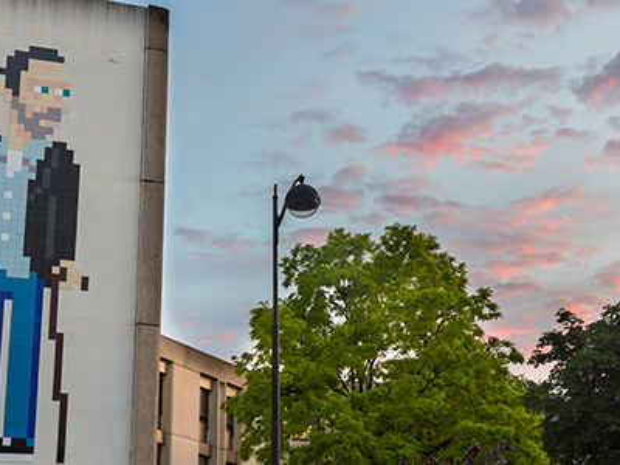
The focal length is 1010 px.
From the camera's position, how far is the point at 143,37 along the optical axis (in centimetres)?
2653

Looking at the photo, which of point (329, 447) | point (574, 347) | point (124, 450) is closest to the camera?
point (124, 450)

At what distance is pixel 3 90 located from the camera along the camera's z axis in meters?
24.9

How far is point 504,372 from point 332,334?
19.8 feet

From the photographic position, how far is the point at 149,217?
25.2 meters

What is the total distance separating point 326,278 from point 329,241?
2.56 metres

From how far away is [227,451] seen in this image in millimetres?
50903

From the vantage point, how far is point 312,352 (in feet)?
110

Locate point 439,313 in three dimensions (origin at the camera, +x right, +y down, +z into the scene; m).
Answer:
(4.45, 2.80, 34.37)

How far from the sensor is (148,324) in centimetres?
2443

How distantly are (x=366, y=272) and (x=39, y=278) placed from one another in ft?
47.1

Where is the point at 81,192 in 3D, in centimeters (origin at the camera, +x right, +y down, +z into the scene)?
(-556, -96, 2488)

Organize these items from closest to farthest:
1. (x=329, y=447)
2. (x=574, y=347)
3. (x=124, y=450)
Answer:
(x=124, y=450) < (x=329, y=447) < (x=574, y=347)

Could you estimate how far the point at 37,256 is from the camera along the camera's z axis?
23937mm

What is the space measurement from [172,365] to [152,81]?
21.4m

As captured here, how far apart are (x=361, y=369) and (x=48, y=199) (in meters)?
12.7

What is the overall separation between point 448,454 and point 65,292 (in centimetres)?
1306

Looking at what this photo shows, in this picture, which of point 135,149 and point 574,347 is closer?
point 135,149

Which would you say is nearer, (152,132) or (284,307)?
(152,132)

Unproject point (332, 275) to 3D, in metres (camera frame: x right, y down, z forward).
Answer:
(0.79, 1.48, 35.01)

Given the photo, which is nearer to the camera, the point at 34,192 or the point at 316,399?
the point at 34,192

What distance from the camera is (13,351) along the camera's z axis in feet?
76.0

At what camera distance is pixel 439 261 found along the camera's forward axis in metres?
36.7
